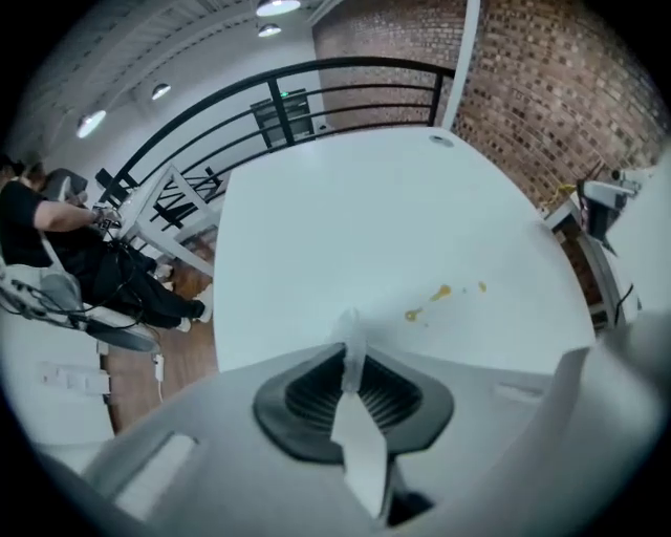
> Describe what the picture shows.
A fisheye wrist view looks over a white table marked with a few yellow-brown spots, with a black railing and a brick wall behind it and people seated at the left.
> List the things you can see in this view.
A white table with yellow-brown spots, a black railing, a brick wall, ceiling lamps, seated people at the left, and a gripper with a pale tip.
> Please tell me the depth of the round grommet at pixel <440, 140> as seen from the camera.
293 mm
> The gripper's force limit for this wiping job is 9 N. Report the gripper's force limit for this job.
The gripper's force limit is 9 N.
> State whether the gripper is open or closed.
It looks closed.
